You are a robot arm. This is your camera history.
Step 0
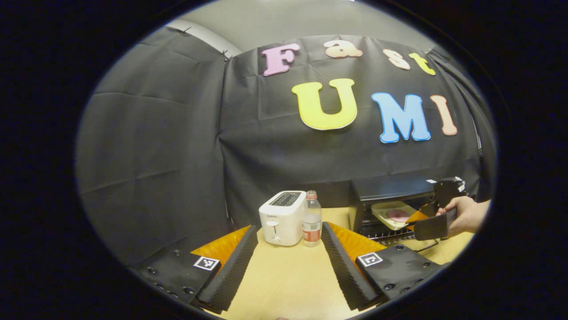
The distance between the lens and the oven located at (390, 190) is 0.37 m.
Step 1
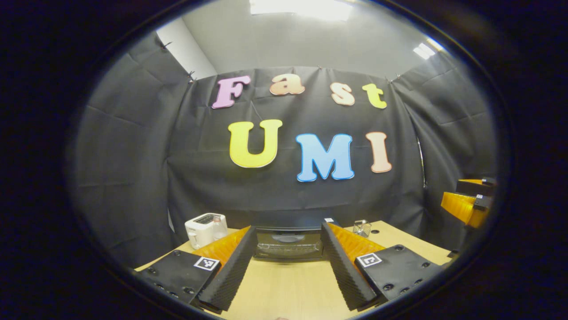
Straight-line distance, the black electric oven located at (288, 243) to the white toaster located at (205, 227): 0.37 m.
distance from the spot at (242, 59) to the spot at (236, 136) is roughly 1.92 m
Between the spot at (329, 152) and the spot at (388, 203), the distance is 0.63 m.
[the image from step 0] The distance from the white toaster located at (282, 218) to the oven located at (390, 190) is 0.38 m.
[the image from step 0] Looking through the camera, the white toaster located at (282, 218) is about 0.43 m away.
